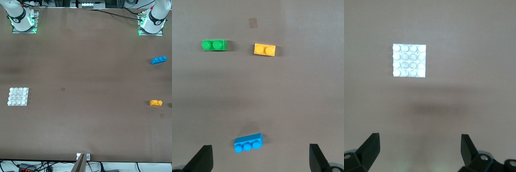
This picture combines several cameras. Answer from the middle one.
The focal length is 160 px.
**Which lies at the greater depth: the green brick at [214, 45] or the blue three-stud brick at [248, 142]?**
the blue three-stud brick

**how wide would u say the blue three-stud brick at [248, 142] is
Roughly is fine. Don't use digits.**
six centimetres

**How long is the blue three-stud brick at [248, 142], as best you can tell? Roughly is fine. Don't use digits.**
ten centimetres

